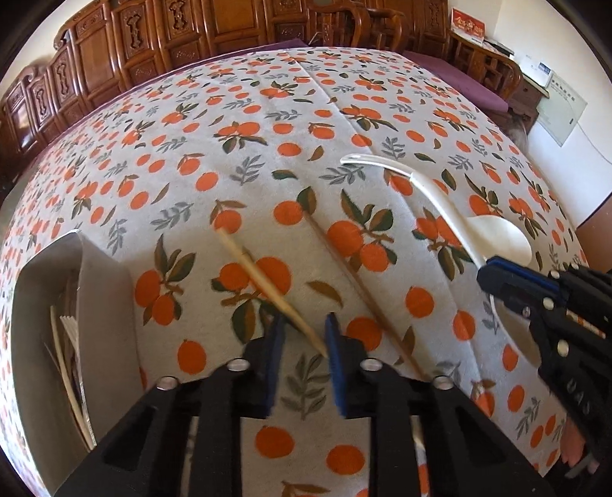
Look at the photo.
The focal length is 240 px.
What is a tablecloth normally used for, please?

Covering and protecting a table

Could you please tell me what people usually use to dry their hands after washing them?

A towel

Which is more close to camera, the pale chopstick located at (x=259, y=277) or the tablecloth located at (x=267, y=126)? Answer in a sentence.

Between the tablecloth located at (x=267, y=126) and the pale chopstick located at (x=259, y=277), the nearer to the camera turns out to be the pale chopstick.

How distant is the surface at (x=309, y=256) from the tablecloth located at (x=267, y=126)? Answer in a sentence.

The Euclidean distance from the tablecloth located at (x=267, y=126) to the surface at (x=309, y=256) measures 153 millimetres.

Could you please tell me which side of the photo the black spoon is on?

The spoon is actually white, and it is on the right side.

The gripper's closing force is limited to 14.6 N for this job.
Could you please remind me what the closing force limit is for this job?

The closing force limit is 14.6 N.

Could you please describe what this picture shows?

A black robotic gripper is held over a table with a fruit-patterned cloth, where two thin sticks, a white spoon and an open grey-white container can be seen, with carved wooden seating behind.

